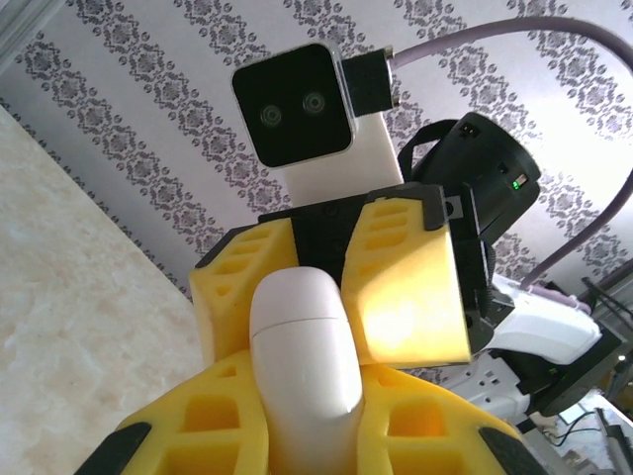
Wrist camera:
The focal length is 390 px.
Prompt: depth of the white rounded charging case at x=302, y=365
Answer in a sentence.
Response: Measured from the camera, the white rounded charging case at x=302, y=365 is 6.8 cm away.

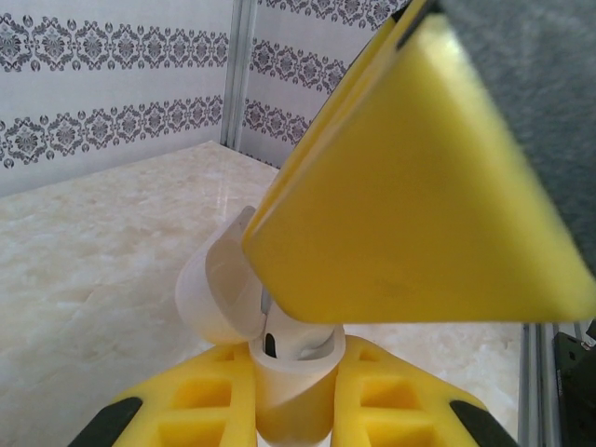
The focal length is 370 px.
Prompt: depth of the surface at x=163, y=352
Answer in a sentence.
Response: Measured from the camera, the surface at x=163, y=352 is 36.0 cm away.

